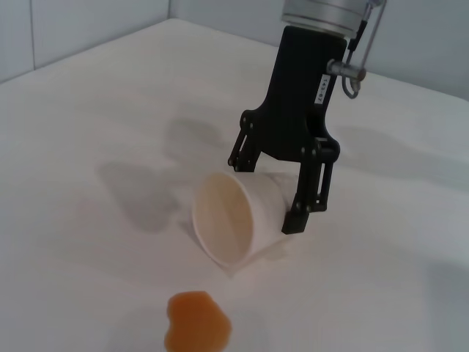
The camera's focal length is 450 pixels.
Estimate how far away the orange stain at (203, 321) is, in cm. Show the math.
True span: about 4.2 cm
Edge pixels: (169, 321), (230, 321)
Span in pixels = 230 - 169 = 61 px
Depth = focal length * true span / span in pixels = 450 * 4.2 / 61 = 31.0 cm
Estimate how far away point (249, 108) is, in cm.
61.1
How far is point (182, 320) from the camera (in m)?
0.30
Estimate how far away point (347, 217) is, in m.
0.44
